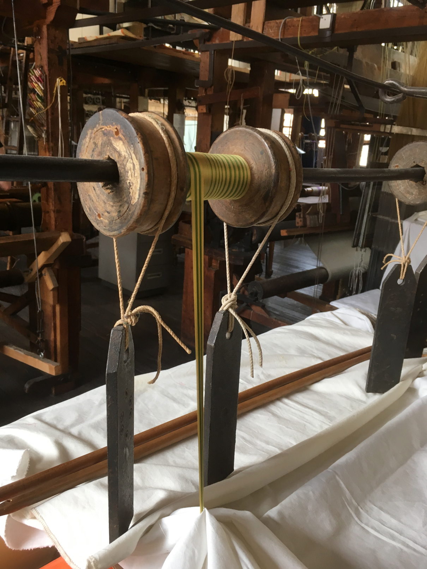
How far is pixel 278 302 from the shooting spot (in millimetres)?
4336

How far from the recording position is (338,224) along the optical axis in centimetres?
332

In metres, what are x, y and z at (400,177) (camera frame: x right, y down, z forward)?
(0.43, -0.25, 1.02)

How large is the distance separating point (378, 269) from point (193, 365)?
2.23 meters

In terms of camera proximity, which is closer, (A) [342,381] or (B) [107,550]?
(B) [107,550]

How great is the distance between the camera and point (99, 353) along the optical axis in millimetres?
3240

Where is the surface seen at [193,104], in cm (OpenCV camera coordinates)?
(-35, -314, 770)

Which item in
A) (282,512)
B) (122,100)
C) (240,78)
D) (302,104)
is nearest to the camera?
(282,512)

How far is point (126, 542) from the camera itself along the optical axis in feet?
2.17

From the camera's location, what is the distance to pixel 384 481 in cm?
90

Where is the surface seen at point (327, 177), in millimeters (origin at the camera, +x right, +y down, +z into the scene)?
(212, -198, 820)

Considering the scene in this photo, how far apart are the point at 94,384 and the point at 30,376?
432mm

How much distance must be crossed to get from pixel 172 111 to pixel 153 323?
100 inches

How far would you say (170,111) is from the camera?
4.93 meters

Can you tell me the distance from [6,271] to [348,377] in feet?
8.12

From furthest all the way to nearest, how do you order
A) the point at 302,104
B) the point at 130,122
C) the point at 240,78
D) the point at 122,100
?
the point at 122,100 > the point at 240,78 > the point at 302,104 > the point at 130,122

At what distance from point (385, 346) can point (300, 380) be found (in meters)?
0.25

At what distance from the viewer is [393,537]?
778 millimetres

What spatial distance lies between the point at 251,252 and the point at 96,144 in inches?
86.1

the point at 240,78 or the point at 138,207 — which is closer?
the point at 138,207

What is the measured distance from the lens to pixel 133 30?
3.22 meters

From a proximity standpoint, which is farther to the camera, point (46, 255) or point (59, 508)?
point (46, 255)

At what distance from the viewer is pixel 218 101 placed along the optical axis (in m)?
2.62
